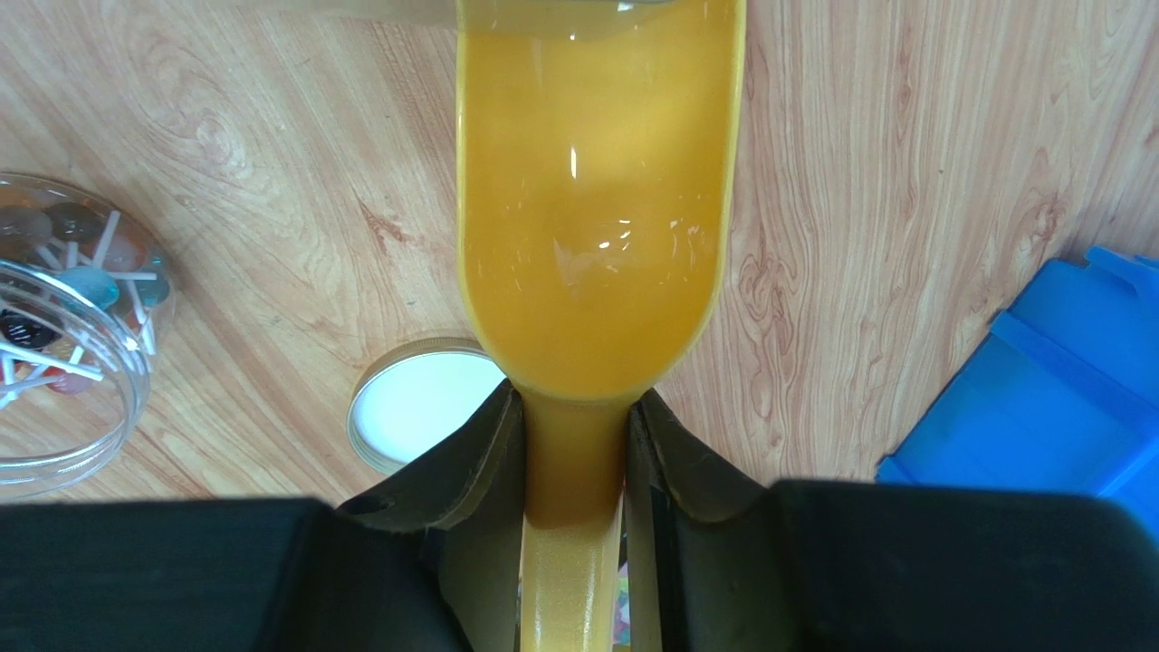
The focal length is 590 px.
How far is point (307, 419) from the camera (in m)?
0.274
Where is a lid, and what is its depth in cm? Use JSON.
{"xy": [428, 383], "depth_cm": 27.9}
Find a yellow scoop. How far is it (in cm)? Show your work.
Position in the image: (598, 107)
Endpoints: (474, 326), (703, 326)
Span in pixels = 703 - 474 = 229 px
True span ≈ 4.5 cm
Depth = focal length × true span / span in pixels = 590 × 4.5 / 229 = 11.6 cm
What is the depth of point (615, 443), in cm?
12.3
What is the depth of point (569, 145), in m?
0.111
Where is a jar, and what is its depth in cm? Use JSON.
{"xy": [86, 279], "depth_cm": 17.2}
